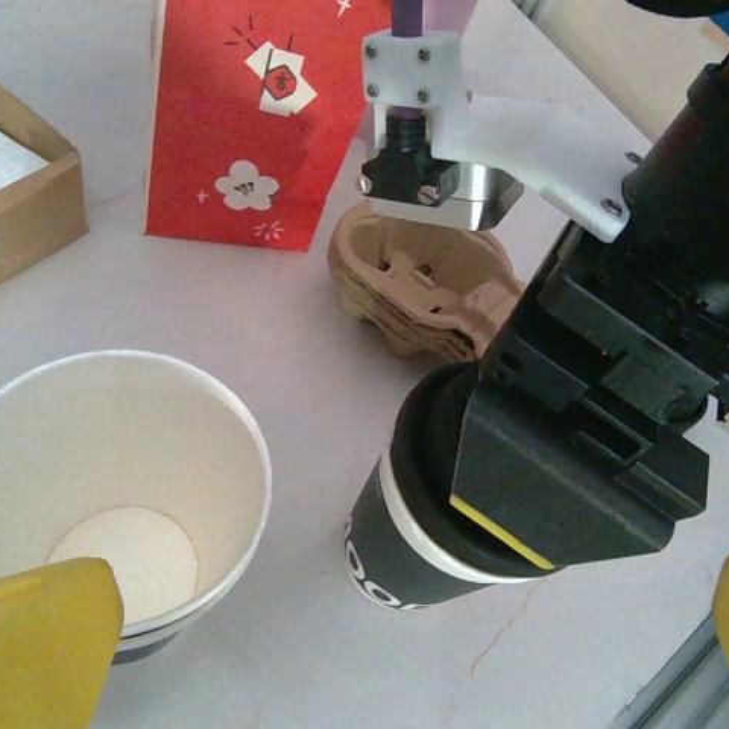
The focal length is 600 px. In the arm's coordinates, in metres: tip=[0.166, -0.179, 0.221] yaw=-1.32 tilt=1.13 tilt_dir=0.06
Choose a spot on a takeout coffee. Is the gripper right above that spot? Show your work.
Takeout coffee: at (102, 486)
Going straight down, the gripper lands at: (229, 728)
Gap right in the image ≈ -0.072 m
Gap up in the image ≈ 0.081 m
Image right, in the arm's axes = (cos(yaw), sin(yaw)) = (cos(-1.32), sin(-1.32)) = (0.248, -0.969)
Image up, in the arm's axes = (-sin(yaw), cos(yaw)) = (0.969, 0.248)
Move = gap right * image right + gap up * image up = -0.072 * (0.248, -0.969) + 0.081 * (0.969, 0.248) = (0.061, 0.090) m
Goal = tip + move = (0.166, -0.179) + (0.061, 0.090) = (0.227, -0.089) m
Distance to move = sqrt(0.061^2 + 0.090^2) = 0.109 m
Lined up (within 0.02 m)? 0.109 >= 0.02, so no
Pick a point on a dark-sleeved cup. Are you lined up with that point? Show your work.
Dark-sleeved cup: at (398, 547)
Going straight down, the gripper lands at: (229, 728)
Gap right in the image ≈ 0.045 m
Gap up in the image ≈ 0.056 m
Image right, in the arm's axes = (cos(yaw), sin(yaw)) = (cos(-1.32), sin(-1.32)) = (0.248, -0.969)
Image up, in the arm's axes = (-sin(yaw), cos(yaw)) = (0.969, 0.248)
Move = gap right * image right + gap up * image up = 0.045 * (0.248, -0.969) + 0.056 * (0.969, 0.248) = (0.065, -0.030) m
Goal = tip + move = (0.166, -0.179) + (0.065, -0.030) = (0.231, -0.209) m
Distance to move = sqrt(0.065^2 + (-0.030)^2) = 0.072 m
Lined up (within 0.02 m)? 0.072 >= 0.02, so no
